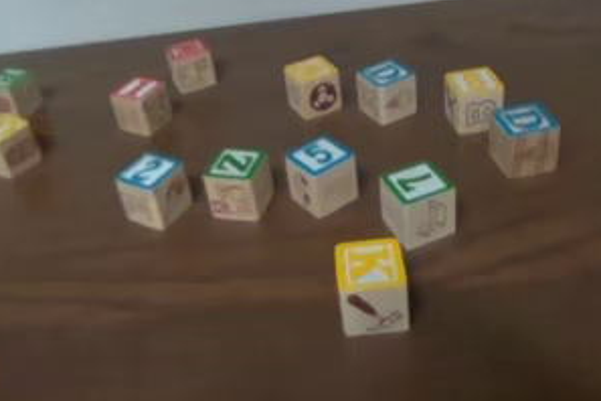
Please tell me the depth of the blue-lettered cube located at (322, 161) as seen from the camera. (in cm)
Approx. 36.7 cm
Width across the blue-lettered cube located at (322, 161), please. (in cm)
Approx. 4.3 cm
